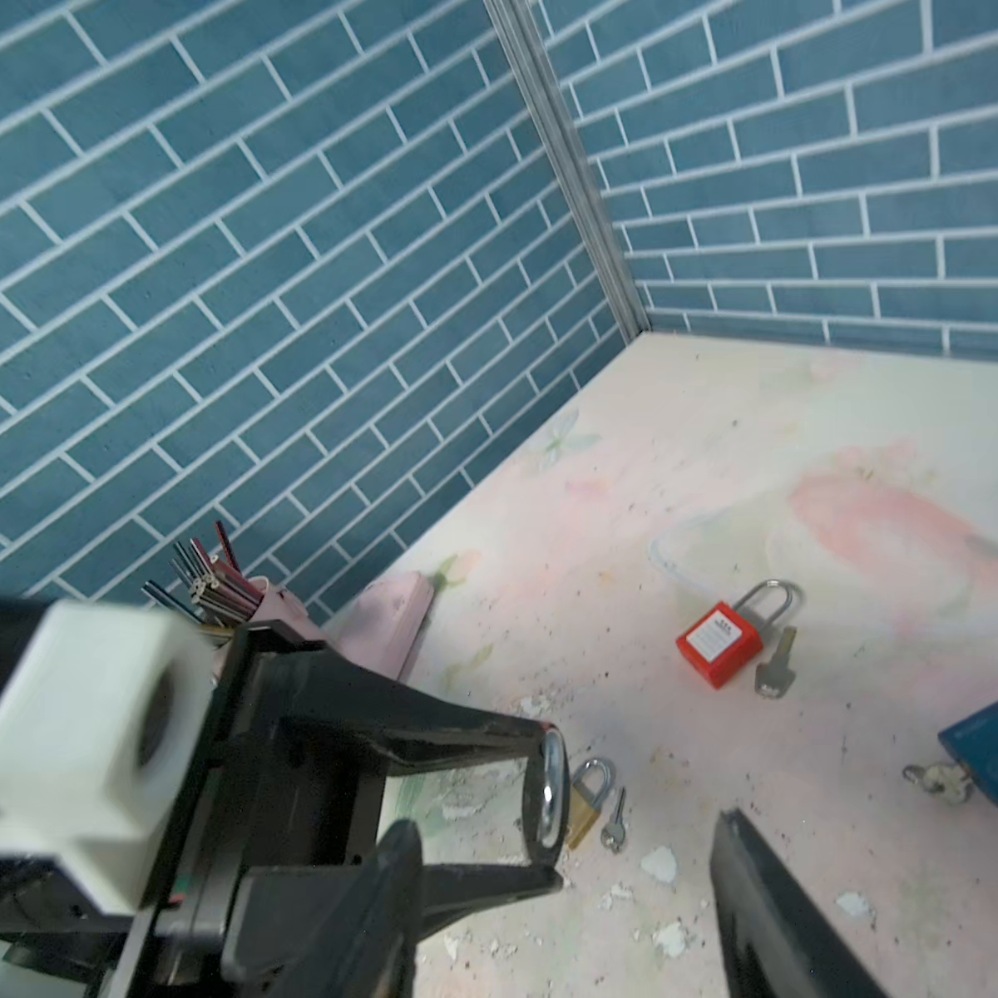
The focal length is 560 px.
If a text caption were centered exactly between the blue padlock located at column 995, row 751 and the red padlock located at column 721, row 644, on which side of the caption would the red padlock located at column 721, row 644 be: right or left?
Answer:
Left
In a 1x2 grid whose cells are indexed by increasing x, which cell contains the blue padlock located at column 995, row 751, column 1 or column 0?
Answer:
Column 1
